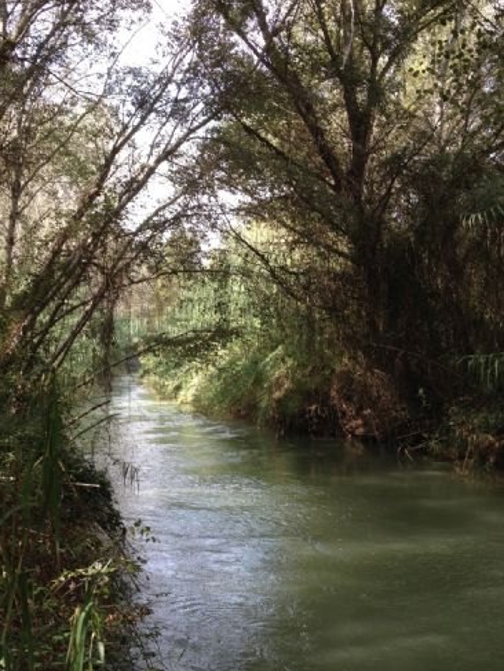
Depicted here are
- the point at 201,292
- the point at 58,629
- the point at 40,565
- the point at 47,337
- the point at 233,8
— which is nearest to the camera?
the point at 58,629

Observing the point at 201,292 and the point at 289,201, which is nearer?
the point at 289,201

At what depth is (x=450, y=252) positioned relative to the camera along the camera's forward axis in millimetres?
9913

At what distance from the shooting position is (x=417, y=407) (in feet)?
34.7

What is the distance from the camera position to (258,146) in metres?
10.1

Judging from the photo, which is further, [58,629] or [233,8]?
[233,8]

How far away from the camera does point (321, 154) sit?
413 inches

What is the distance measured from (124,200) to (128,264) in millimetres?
604

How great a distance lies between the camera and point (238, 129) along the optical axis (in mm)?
9955

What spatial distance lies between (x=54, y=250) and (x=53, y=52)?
1603mm

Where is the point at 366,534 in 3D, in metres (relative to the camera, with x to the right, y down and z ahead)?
(1.01, 1.74, 6.86)

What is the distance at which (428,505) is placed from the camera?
784cm

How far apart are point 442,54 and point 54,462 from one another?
770 cm

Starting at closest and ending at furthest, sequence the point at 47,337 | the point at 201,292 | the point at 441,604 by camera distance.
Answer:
the point at 441,604 < the point at 47,337 < the point at 201,292

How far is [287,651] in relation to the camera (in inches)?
172

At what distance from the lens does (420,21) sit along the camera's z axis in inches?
414

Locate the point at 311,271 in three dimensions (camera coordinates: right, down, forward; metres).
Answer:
(0.79, -0.85, 10.56)

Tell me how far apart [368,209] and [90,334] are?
451cm

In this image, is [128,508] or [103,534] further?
[128,508]

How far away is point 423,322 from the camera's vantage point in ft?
33.7

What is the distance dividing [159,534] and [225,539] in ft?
1.88

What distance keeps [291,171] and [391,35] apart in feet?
7.72

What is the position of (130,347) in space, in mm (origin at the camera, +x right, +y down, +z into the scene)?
(-1226, 119, 7958)
